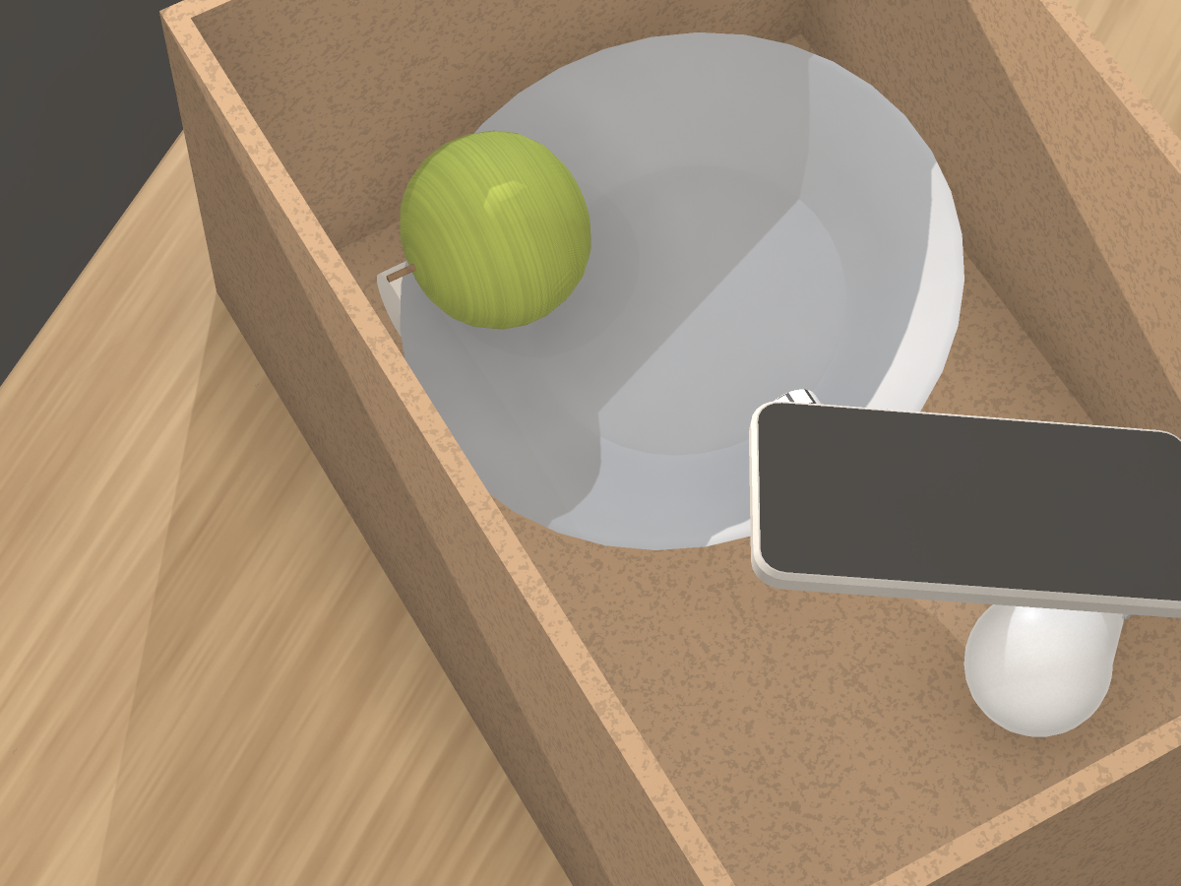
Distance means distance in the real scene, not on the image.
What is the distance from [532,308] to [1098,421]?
0.735 ft

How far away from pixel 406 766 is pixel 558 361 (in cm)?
14.9

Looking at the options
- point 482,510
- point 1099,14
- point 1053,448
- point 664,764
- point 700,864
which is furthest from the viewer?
point 1099,14

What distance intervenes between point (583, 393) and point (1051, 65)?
0.193m

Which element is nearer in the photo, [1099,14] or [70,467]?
[70,467]

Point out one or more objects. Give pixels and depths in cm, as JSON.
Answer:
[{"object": "bulb", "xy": [1041, 665], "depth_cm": 100.8}, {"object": "phone", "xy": [965, 508], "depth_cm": 95.5}]

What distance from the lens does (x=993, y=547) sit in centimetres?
94.7

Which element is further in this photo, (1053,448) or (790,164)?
(790,164)

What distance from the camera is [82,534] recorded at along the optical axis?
3.578 ft

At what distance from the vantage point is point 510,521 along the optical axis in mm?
1089

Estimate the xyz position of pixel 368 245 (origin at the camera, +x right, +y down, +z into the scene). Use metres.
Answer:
(-0.084, -0.074, 1.148)

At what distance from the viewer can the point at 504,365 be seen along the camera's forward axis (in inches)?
41.44

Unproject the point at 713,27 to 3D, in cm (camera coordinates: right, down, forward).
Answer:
(4.7, -15.9, 116.0)

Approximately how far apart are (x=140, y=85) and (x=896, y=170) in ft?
2.838

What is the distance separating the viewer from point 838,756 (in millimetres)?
1043

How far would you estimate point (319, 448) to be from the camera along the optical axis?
109.1 cm

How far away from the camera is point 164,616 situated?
1074 millimetres

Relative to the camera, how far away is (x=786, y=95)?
1.062 m
